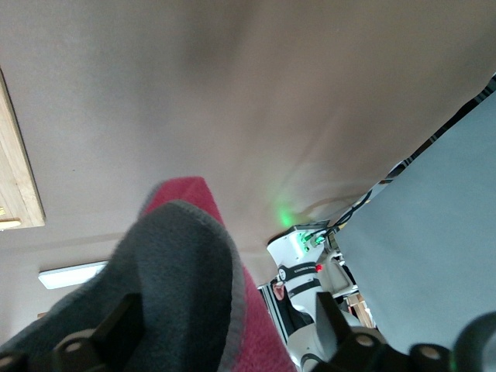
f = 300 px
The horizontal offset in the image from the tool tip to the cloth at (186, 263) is 2.2 cm left.
